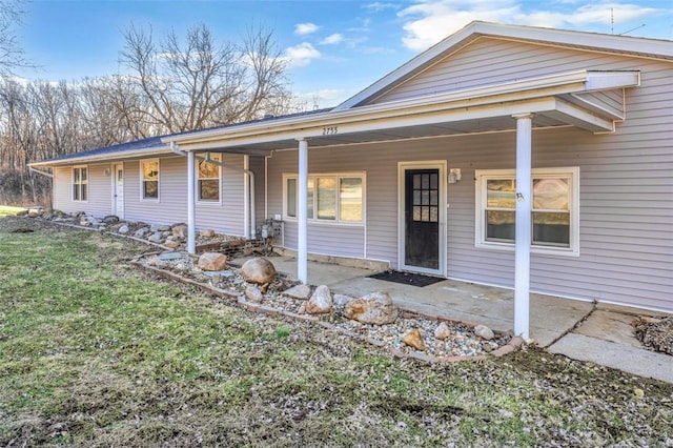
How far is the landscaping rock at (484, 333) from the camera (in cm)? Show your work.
Endpoints: (474, 328), (494, 336)
True size ≈ 23.5 cm
Size in pixels = √((494 - 474)² + (336 - 328)²) = 22 px
Focal length ≈ 420 px
Distance = focal length · true size / size in pixels = 420 · 23.5 / 22 = 448.6 cm
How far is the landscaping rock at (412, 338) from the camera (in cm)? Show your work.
Endpoints: (416, 328), (416, 349)
True size ≈ 21.7 cm
Size in pixels = 349 - 328 = 21 px
Distance = focal length · true size / size in pixels = 420 · 21.7 / 21 = 434.0 cm
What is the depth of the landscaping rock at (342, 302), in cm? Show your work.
Endpoints: (332, 298), (354, 298)
True size ≈ 28.4 cm
Size in pixels = 354 - 332 = 22 px
Distance = focal length · true size / size in pixels = 420 · 28.4 / 22 = 542.2 cm
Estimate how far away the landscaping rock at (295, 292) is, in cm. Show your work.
Endpoints: (283, 291), (310, 296)
True size ≈ 37.9 cm
Size in pixels = √((310 - 283)² + (296 - 291)²) = 27 px
Distance = focal length · true size / size in pixels = 420 · 37.9 / 27 = 589.6 cm
